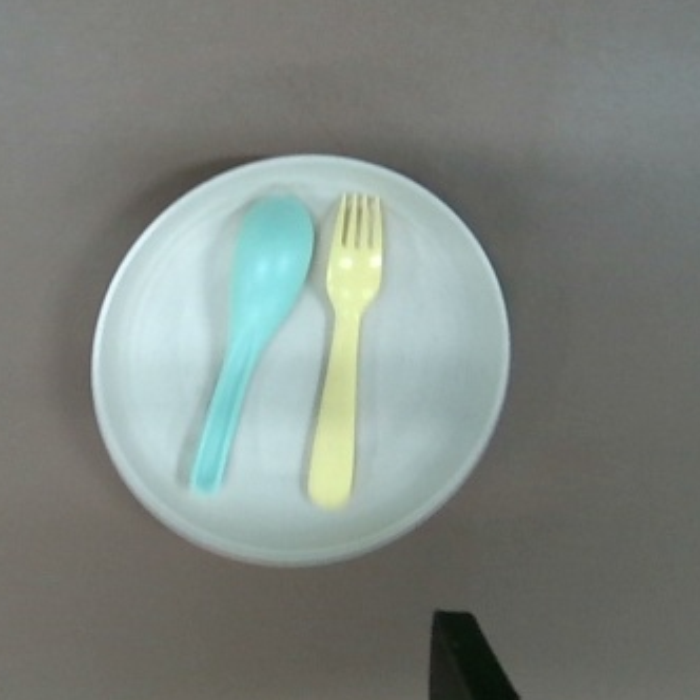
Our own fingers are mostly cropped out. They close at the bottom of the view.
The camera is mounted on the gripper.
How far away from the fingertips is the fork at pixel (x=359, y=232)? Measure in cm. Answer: approximately 25.0 centimeters
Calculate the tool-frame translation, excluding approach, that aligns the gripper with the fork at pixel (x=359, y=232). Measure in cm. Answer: 6.0 centimeters to the right / 10.1 centimeters up
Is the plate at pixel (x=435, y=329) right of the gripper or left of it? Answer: right
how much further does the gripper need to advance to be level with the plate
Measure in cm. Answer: approximately 23.9 centimeters
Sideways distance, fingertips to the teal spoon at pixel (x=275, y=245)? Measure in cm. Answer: 2.1 centimeters to the right
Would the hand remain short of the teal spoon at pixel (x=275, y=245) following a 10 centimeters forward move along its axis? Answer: yep
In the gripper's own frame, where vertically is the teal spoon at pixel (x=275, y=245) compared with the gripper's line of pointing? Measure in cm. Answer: 9.5 centimeters up
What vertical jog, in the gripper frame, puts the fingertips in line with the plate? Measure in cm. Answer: 5.6 centimeters up
